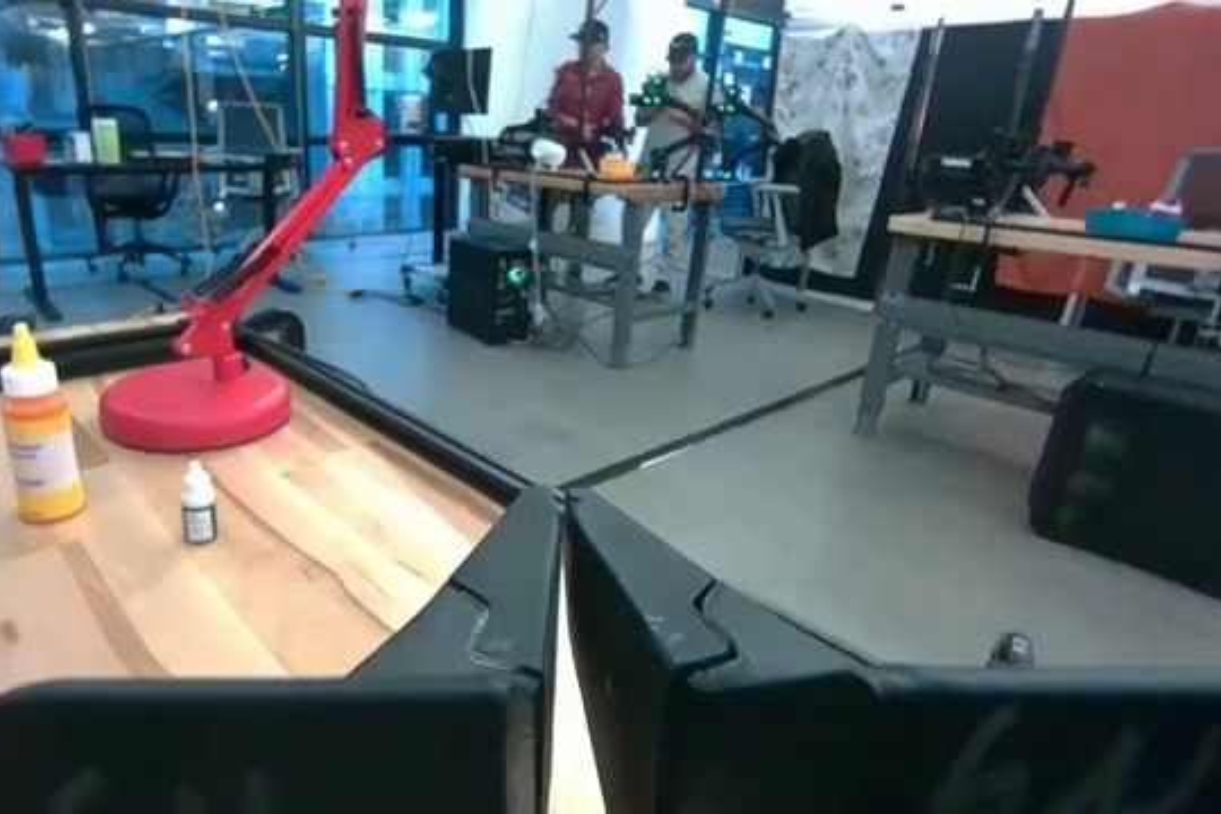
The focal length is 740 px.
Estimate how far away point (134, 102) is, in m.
3.541
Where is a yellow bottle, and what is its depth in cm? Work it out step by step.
Position in the image: (37, 405)
Opposite edges: (19, 323), (55, 519)
Span in the image = √((55 - 19)² + (519 - 323)²) = 199 px
Actual span ≈ 12.0 cm
Distance = focal length × actual span / span in the image = 740 × 12.0 / 199 = 44.6 cm
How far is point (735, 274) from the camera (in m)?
4.400
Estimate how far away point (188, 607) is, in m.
0.383
